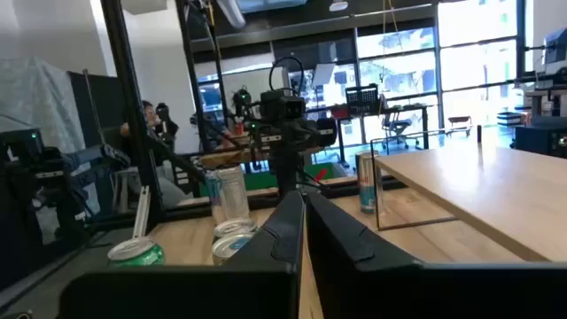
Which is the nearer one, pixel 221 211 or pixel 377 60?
pixel 221 211

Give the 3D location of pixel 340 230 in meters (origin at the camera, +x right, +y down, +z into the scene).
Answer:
(0.015, 0.018, 0.073)

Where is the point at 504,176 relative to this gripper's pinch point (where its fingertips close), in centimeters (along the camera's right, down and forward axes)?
(25.6, 0.2, 23.4)

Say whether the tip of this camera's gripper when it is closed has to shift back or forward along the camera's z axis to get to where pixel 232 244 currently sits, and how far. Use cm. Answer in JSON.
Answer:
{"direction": "forward", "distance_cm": 18.8}

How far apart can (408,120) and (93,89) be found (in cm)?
393.7

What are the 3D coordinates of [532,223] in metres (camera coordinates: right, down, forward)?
(0.204, 0.052, 0.234)

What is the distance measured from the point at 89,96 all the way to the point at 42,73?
408mm

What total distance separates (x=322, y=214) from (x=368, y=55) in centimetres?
463.5

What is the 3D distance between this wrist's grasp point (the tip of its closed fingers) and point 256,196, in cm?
72.9

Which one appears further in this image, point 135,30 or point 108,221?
point 135,30

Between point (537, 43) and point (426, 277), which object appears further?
point (537, 43)

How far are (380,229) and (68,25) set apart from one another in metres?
3.386

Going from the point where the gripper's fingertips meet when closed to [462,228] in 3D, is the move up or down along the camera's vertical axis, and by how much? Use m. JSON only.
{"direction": "down", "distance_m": 0.106}

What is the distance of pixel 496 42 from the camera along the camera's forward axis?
405.3 centimetres

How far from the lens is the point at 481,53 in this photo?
4.084 meters

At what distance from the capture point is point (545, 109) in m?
3.043

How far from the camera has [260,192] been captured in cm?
86.0

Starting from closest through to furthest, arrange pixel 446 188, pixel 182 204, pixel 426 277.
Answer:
1. pixel 426 277
2. pixel 446 188
3. pixel 182 204

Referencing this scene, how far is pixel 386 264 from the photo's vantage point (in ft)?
0.190

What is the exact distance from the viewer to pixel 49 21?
8.834ft

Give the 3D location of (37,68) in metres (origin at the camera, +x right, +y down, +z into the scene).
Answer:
(-1.875, -0.697, 2.199)

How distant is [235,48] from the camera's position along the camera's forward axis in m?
4.349

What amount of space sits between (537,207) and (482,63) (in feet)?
15.981

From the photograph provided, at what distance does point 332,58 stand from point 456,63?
69.60 inches

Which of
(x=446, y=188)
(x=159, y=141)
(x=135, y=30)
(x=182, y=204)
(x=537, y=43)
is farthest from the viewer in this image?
(x=537, y=43)

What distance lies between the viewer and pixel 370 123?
4.159 m

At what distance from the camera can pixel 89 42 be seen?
9.005ft
